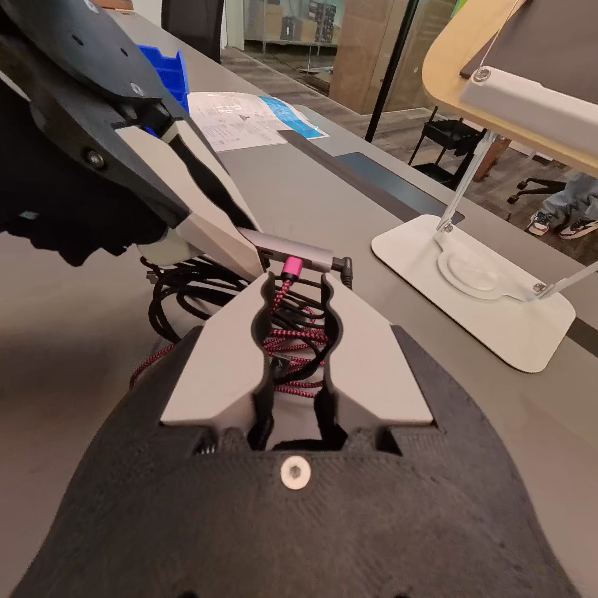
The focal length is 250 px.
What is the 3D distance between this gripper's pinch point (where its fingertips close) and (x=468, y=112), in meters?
0.223

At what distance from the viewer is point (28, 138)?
100mm

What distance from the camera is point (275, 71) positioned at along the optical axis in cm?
352.7

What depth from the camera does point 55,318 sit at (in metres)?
0.213

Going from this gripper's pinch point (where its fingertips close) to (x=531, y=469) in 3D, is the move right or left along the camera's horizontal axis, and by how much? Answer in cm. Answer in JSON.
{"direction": "right", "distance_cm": 17.9}

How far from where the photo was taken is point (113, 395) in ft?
0.602

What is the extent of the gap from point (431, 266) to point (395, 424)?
0.308 metres

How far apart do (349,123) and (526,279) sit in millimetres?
3000

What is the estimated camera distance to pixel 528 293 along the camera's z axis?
30.9 cm

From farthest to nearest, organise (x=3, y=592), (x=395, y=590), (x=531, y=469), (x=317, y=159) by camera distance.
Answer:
(x=317, y=159)
(x=531, y=469)
(x=3, y=592)
(x=395, y=590)

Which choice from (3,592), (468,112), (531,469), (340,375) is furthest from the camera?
(468,112)

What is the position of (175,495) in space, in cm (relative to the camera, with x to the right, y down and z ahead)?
(-2.3, 3.6, 4.6)

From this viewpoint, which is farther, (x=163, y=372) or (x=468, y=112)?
(x=468, y=112)

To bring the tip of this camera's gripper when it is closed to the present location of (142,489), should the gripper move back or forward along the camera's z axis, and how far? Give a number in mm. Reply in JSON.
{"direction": "back", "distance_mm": 106}

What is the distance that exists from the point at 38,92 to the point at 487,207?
8.333 ft

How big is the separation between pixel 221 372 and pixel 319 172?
1.470ft

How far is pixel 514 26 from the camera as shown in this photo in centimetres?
21.2

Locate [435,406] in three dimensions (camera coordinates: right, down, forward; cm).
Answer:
(3.6, 2.8, 6.6)

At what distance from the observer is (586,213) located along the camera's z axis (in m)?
1.655

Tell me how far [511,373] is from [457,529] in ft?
0.894

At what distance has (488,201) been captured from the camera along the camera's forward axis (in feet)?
6.709

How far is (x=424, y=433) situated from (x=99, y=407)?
0.213m

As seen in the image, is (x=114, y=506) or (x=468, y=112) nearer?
(x=114, y=506)

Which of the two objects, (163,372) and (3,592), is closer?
(163,372)

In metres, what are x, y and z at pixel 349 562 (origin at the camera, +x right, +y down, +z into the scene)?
(0.008, 0.041, 0.039)

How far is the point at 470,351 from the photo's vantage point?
254 millimetres

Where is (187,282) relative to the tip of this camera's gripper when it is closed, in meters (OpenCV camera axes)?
(-0.078, 0.003, 0.022)
